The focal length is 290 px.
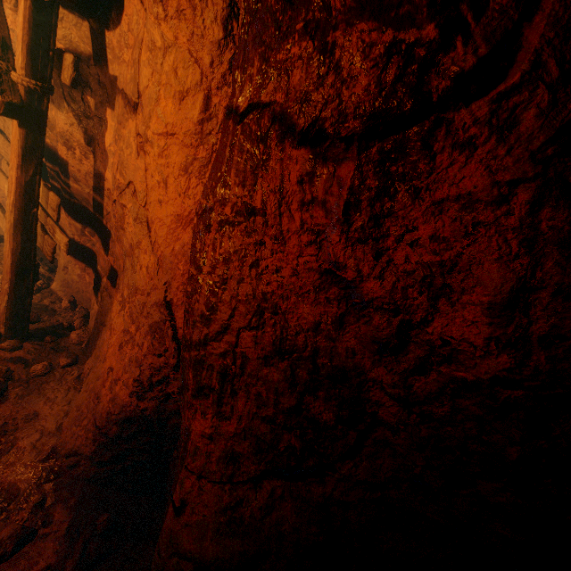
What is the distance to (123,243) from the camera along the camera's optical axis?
123 inches

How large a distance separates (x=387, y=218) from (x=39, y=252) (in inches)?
247

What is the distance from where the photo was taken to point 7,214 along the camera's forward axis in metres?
2.96

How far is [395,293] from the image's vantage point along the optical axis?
1.24m

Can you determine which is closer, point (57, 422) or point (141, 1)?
point (141, 1)

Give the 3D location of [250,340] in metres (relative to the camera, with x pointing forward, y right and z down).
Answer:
(1.73, -0.21, 0.33)

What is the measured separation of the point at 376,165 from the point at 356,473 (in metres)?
1.55

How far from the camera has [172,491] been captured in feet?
6.63

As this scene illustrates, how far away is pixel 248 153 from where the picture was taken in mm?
1607

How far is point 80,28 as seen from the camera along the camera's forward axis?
2789mm

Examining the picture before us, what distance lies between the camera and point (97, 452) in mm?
2562

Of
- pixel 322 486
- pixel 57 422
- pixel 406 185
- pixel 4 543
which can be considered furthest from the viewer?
pixel 57 422

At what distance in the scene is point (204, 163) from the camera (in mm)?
1954

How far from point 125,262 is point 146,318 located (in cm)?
103

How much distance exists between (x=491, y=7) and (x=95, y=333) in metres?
4.45

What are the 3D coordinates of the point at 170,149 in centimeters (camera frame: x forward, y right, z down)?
(213, -86, -102)

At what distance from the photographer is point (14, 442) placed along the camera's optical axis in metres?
2.73

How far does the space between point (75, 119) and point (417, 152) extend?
13.0 feet

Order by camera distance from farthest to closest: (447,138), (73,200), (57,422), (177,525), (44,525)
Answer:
(73,200)
(57,422)
(44,525)
(177,525)
(447,138)

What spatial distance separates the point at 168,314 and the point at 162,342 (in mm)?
244

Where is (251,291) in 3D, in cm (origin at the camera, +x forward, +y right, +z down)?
(171, -21, 3)

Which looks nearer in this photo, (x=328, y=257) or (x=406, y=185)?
(x=406, y=185)

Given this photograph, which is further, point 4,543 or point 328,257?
point 4,543
